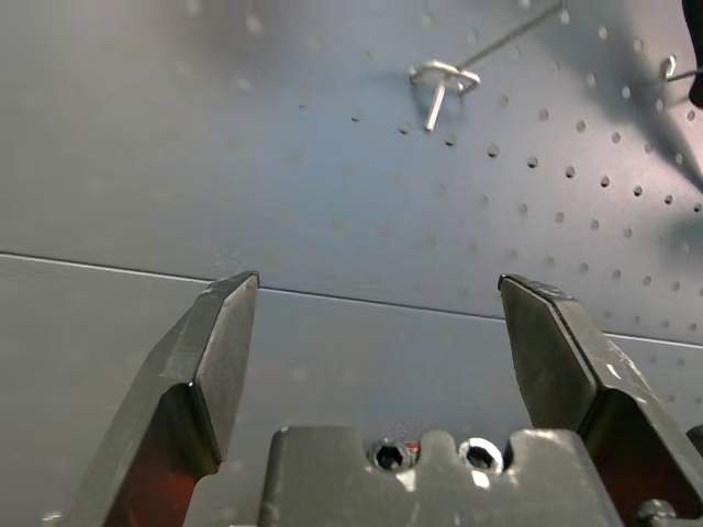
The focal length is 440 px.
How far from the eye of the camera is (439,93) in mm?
203

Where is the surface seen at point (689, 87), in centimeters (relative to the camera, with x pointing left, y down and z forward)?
(-19.1, -9.8, 24.2)

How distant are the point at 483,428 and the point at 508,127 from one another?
0.533 ft

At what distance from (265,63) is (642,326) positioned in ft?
0.852

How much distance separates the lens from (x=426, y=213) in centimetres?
21.2

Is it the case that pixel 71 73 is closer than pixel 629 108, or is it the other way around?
pixel 71 73

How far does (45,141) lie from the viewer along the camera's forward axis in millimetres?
163

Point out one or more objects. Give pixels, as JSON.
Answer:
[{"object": "wire hook", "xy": [444, 82]}]

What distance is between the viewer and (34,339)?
17.1 centimetres

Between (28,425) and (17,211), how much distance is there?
0.087m

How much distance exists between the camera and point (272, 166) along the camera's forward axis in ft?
0.617

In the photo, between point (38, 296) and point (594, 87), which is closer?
point (38, 296)

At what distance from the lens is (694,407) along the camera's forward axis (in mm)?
286

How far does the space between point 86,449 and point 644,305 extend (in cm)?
30.5

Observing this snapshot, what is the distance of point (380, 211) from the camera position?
0.206m

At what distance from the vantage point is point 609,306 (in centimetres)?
25.2

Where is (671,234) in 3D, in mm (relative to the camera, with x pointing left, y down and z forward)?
(-192, -16, 256)

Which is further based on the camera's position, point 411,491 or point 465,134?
point 465,134
